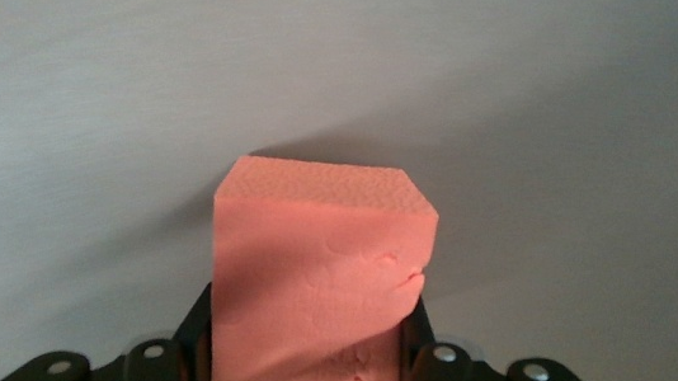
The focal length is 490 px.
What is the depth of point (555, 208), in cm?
18.6
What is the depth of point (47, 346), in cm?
18.9
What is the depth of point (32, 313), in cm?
18.7
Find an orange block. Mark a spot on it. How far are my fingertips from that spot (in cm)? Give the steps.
Where the fingertips would meet: at (312, 327), depth ≈ 16.4 cm
Orange block: at (323, 244), depth ≈ 12.9 cm
Ahead = object depth − fingertip depth = 12.9 − 16.4 = -3.5 cm
Right of the fingertips ≈ 0.5 cm
Down from the fingertips ≈ -3.5 cm
Straight-line distance = √(ahead² + right² + down²) = √((-3.5)² + 0.5² + (-3.5)²) = 5.0 cm
